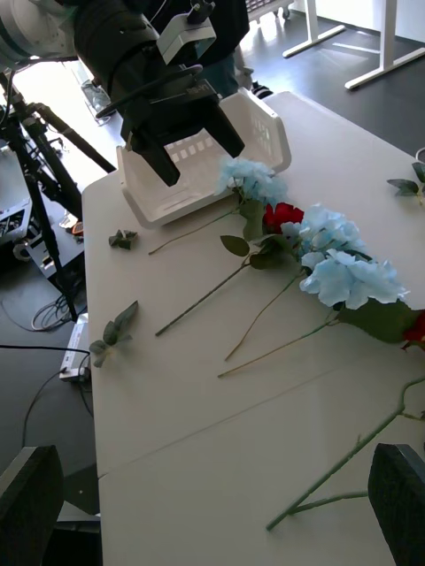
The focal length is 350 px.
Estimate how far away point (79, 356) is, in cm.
163.8
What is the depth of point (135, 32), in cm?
37.3
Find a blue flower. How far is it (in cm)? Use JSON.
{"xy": [332, 279], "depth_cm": 44.2}
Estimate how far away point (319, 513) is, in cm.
37.5
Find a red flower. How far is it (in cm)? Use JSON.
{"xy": [274, 221], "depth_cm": 60.7}
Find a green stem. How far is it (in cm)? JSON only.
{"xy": [400, 405], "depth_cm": 41.1}
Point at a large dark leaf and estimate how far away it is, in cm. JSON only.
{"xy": [390, 323], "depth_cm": 44.6}
